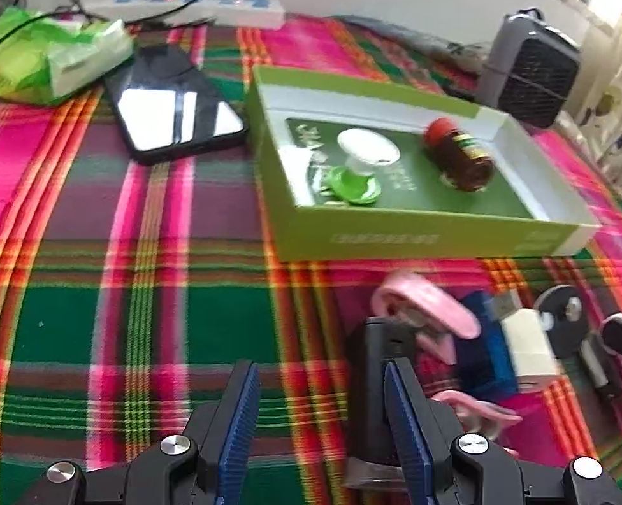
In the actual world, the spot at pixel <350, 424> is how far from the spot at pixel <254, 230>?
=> Approximately 10.5 centimetres
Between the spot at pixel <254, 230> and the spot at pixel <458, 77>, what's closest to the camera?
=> The spot at pixel <254, 230>
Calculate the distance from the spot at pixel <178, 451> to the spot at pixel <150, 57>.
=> Approximately 31.0 centimetres
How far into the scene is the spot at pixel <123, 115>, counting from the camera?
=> Approximately 22.1 centimetres
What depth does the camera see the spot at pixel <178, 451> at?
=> Approximately 7.3 centimetres
